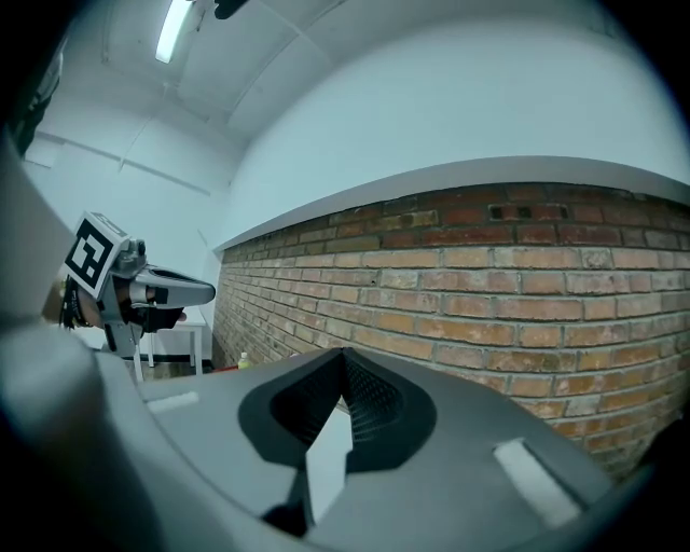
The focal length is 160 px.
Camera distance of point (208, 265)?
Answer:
About 158.1 centimeters.
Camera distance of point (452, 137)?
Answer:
About 25.9 centimeters.
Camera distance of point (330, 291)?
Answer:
About 57.3 centimeters.
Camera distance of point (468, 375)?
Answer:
About 28.0 centimeters.
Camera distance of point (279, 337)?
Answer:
About 69.8 centimeters.
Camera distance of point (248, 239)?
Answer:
About 119.1 centimeters.
